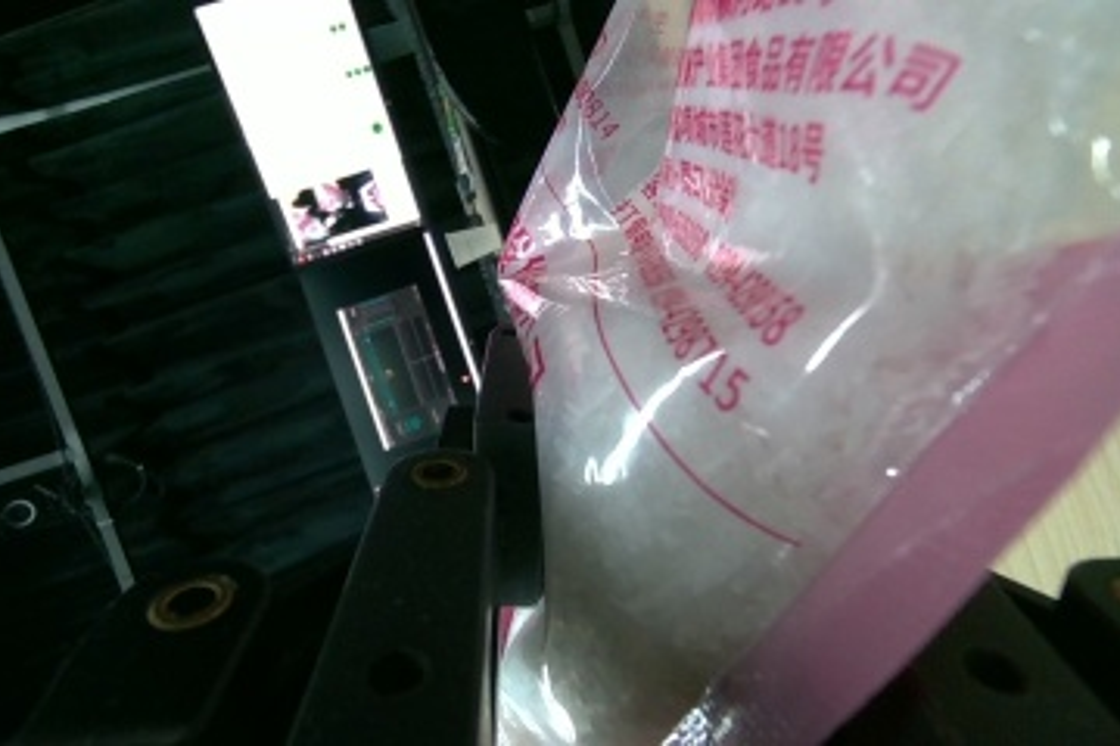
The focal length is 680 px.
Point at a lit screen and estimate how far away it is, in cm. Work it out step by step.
Location: (309, 132)
Endpoints: (243, 138), (382, 91)
Apparent size = sqrt((382 - 243)**2 + (138 - 91)**2) = 147 px
True size ~ 35.3 cm
Distance = focal length * true size / apparent size = 680 * 35.3 / 147 = 163.3 cm
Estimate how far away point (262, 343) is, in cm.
230.1
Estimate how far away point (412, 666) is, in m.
0.054
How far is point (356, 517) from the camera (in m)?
2.399
